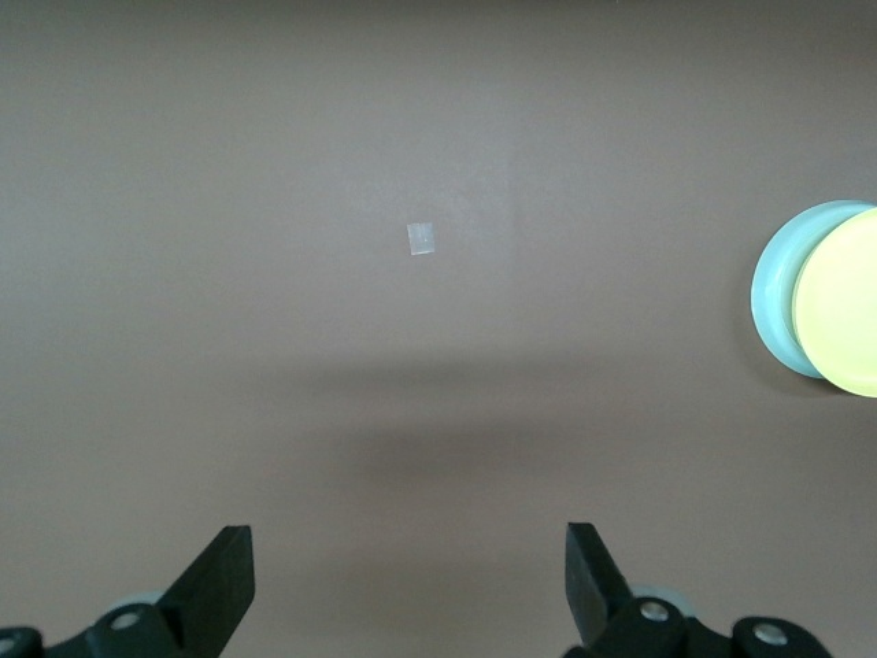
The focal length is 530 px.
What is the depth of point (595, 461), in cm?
55.4
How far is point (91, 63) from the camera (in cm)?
51.3
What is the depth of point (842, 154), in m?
0.516
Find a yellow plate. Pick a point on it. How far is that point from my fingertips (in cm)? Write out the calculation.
Where the fingertips would meet: at (409, 535), depth ≈ 16.4 cm
Yellow plate: at (836, 291), depth ≈ 46.8 cm
Ahead = object depth - fingertip depth = 46.8 - 16.4 = 30.4 cm
Right of the fingertips ≈ 36.0 cm
Down from the fingertips ≈ -10.1 cm
Straight-line distance = sqrt(ahead^2 + right^2 + down^2) = sqrt(30.4^2 + 36.0^2 + (-10.1)^2) = 48.2 cm
